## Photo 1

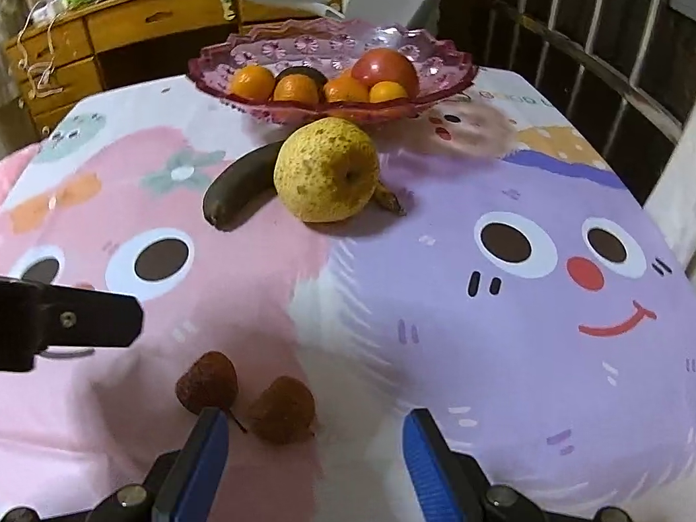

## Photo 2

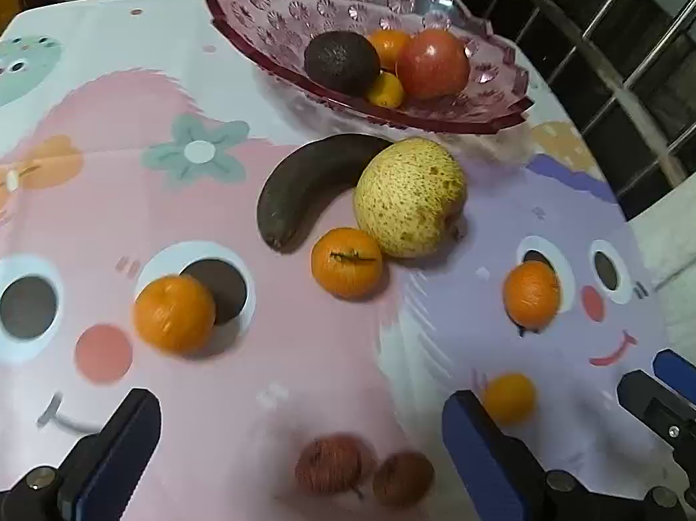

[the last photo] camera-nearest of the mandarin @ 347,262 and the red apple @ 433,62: The mandarin.
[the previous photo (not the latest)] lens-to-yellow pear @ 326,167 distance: 23.1 centimeters.
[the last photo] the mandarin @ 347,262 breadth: 4.1 centimeters.
